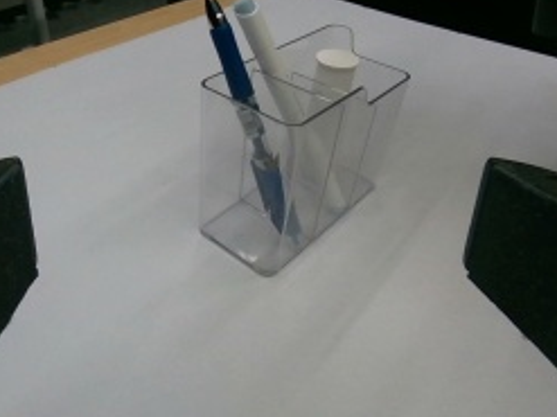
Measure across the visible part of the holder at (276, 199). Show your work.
Physical size ~ 14.8 cm
Edge pixels: (198, 212), (374, 61)
Size in pixels = sqrt((374 - 198)**2 + (212 - 61)**2) = 232 px
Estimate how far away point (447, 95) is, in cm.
46.5
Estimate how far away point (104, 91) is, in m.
0.450
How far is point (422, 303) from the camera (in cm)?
27.4
